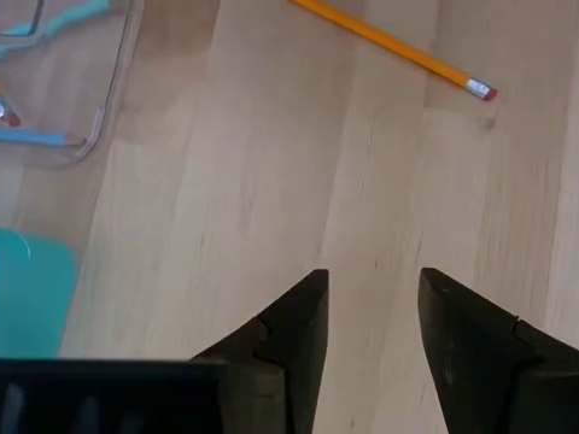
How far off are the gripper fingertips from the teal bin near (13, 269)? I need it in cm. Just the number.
17.6
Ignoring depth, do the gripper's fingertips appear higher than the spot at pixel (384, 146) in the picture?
no
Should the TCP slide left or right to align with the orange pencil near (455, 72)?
right
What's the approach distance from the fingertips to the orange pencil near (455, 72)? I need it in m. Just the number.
0.168
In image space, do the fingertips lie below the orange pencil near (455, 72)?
yes
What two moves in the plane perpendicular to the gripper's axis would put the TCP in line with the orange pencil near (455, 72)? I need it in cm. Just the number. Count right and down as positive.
(6.2, -6.0)
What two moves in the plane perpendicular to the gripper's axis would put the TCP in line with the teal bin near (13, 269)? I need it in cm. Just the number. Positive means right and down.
(-16.2, 2.7)
